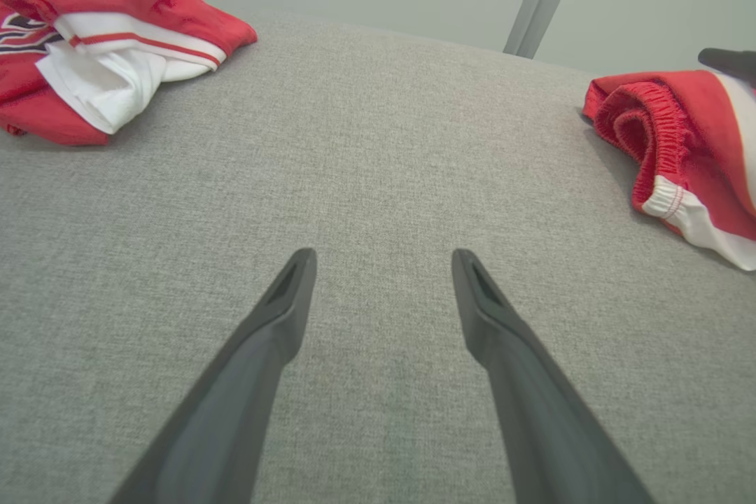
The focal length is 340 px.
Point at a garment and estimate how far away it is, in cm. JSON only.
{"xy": [694, 153], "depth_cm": 21.2}
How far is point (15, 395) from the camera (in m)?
0.12
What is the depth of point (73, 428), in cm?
11.3
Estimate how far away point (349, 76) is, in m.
0.28
